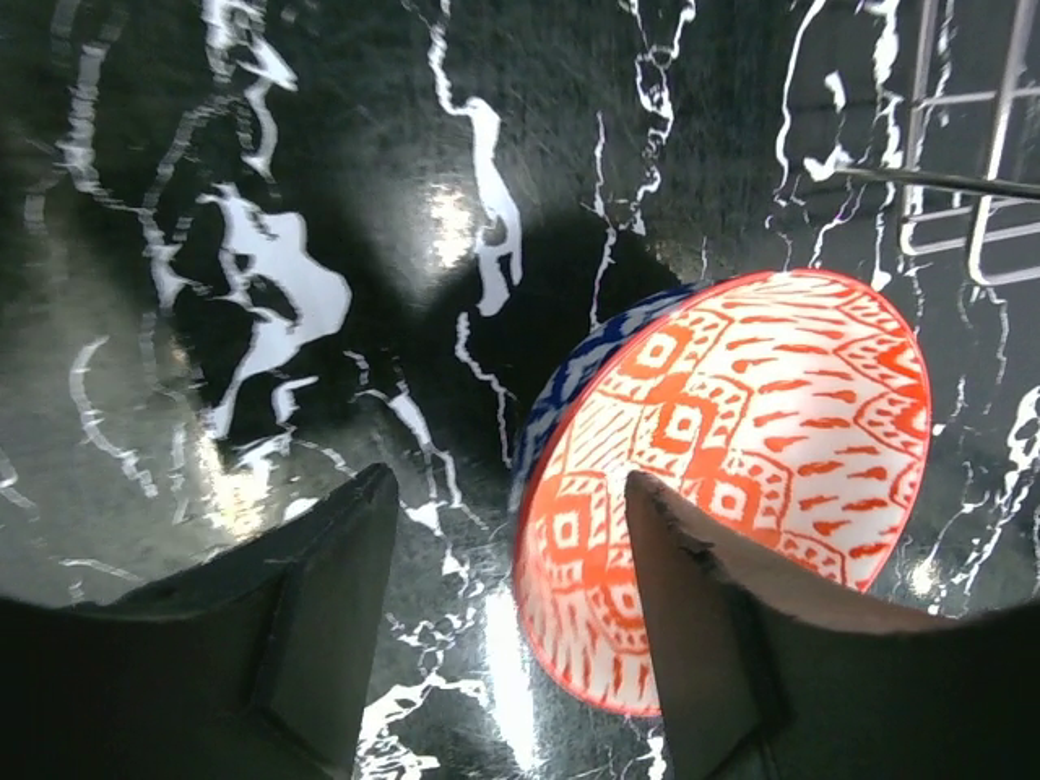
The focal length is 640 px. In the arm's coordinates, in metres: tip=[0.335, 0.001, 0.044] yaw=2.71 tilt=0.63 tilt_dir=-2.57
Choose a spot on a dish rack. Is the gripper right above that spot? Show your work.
Dish rack: at (998, 194)
Spot straight below the gripper: (471, 426)
Gap right in the picture ≈ 0.195 m
Gap up in the picture ≈ 0.064 m
Picture right, in the arm's axes = (cos(yaw), sin(yaw)) = (cos(2.71), sin(2.71)) = (-0.908, 0.418)
Picture up, in the arm's axes = (-sin(yaw), cos(yaw)) = (-0.418, -0.908)
Move = gap right × picture right + gap up × picture up = 0.195 × (-0.908, 0.418) + 0.064 × (-0.418, -0.908) = (-0.204, 0.023) m
New position = tip + move = (0.335, 0.001) + (-0.204, 0.023) = (0.131, 0.024) m
Length of the move = √((-0.204)² + 0.023²) = 0.205 m
Lined up (within 0.02 m)? 0.205 ≥ 0.02, so no
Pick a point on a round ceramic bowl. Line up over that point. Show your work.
Round ceramic bowl: at (774, 398)
Spot straight below the gripper: (471, 426)
Gap right in the picture ≈ 0.088 m
Gap up in the picture ≈ 0.005 m
Picture right, in the arm's axes = (cos(yaw), sin(yaw)) = (cos(2.71), sin(2.71)) = (-0.908, 0.418)
Picture up, in the arm's axes = (-sin(yaw), cos(yaw)) = (-0.418, -0.908)
Move = gap right × picture right + gap up × picture up = 0.088 × (-0.908, 0.418) + 0.005 × (-0.418, -0.908) = (-0.082, 0.032) m
New position = tip + move = (0.335, 0.001) + (-0.082, 0.032) = (0.253, 0.033) m
Length of the move = √((-0.082)² + 0.032²) = 0.088 m
Already lined up (within 0.02 m)? 0.088 ≥ 0.02, so no
